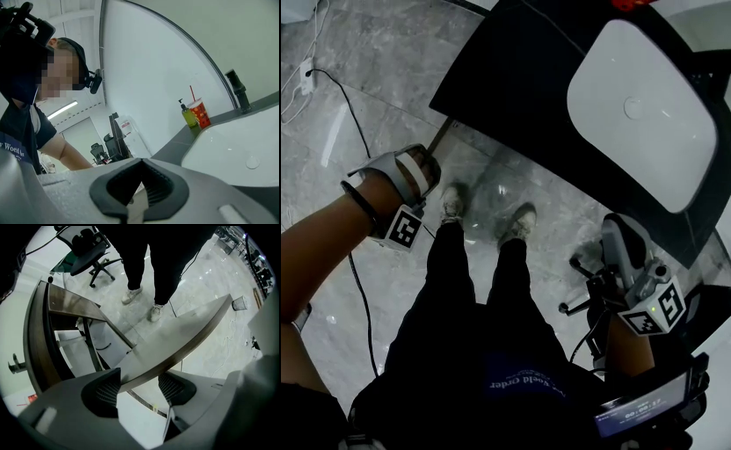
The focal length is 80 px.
1. Need the camera-distance difference: the green bottle at [189, 115] minus the red cup at [199, 113]. Answer in a sentence.
It's 0.08 m deeper.
2. Compare the depth of the surface at [96, 150] and the surface at [74, 123]. Which is farther? Answer in a sentence.
I'd go with the surface at [74, 123].
3. Distance of the surface at [87, 103] from the lens? Tell me briefly.
About 3.30 m from the camera.
4. Is the surface at [197, 56] more remote from the camera than the surface at [145, 65]?
nope
